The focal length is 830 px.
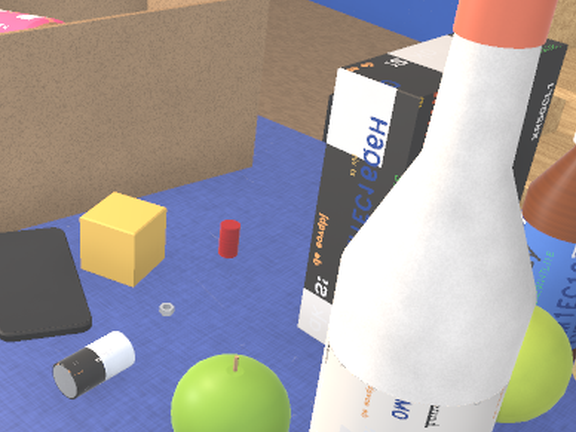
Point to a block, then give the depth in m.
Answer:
[122,238], 0.616 m

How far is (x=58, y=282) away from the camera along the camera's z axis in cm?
61.4

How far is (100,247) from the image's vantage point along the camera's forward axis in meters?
0.628

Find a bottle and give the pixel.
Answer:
[425, 328]

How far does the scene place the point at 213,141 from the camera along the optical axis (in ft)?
2.592

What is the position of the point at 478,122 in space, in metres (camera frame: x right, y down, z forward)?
(0.064, -0.031, 0.301)

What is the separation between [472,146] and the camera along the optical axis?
0.305 meters

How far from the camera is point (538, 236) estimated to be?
0.574m

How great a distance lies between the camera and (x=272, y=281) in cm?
66.6

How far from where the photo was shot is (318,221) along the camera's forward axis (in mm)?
570

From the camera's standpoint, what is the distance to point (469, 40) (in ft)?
0.959
